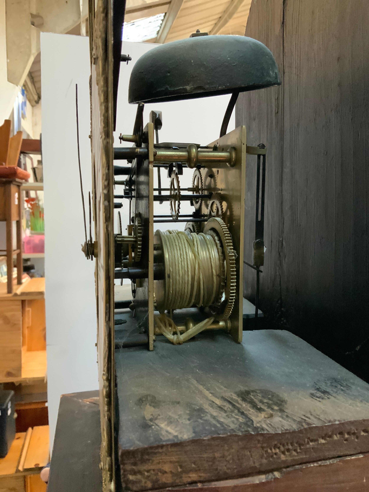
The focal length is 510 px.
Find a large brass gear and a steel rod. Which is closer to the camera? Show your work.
Large brass gear: at (229, 266), depth ≈ 34.8 cm
Steel rod: at (181, 197), depth ≈ 40.3 cm
Depths: 34.8 < 40.3
Closer to the camera: large brass gear
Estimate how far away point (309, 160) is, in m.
0.383
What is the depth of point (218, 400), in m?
0.286
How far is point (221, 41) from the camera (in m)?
0.328
